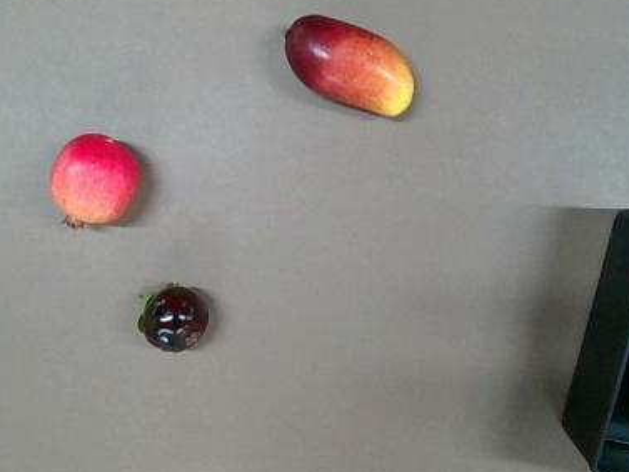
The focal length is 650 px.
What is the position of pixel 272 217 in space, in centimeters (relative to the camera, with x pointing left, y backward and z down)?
(4.0, -61.7, -1.7)

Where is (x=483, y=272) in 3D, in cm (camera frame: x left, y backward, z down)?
(-16.1, -61.9, 3.6)

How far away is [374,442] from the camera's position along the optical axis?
62.9 centimetres

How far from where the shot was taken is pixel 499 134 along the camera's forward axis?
610 mm

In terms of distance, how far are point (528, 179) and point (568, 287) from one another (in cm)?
11.2

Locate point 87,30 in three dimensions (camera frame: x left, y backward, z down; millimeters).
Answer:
(211, -611, -190)

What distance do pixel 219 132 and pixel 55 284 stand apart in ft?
0.714

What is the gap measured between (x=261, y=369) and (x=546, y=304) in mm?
283

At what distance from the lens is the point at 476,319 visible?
0.621 m

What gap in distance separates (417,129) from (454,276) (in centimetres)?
14.3

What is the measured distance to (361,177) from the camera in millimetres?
614

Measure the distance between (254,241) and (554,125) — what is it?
30.1cm

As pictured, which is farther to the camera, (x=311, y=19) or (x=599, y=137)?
(x=599, y=137)

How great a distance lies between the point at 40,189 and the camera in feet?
2.036

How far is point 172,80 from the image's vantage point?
0.612m

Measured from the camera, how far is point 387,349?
0.623 meters

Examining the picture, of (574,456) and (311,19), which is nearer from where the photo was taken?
(311,19)

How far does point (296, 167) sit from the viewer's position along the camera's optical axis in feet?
2.016

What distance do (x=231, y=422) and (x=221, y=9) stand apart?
394mm

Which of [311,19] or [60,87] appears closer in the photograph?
[311,19]

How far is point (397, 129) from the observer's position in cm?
61.1
